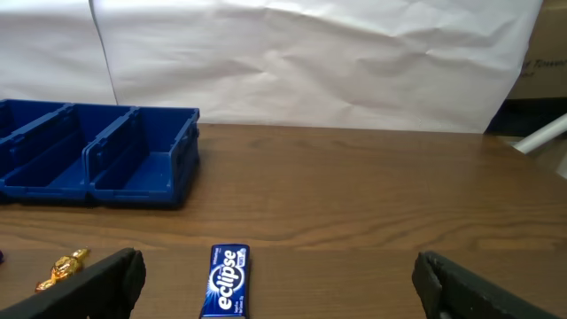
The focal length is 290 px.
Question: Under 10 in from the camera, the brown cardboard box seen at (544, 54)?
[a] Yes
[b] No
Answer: [b] No

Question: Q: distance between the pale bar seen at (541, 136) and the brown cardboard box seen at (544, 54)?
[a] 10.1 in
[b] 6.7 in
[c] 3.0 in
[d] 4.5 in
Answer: [a] 10.1 in

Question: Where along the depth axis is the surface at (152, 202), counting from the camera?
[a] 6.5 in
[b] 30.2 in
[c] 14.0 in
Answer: [c] 14.0 in

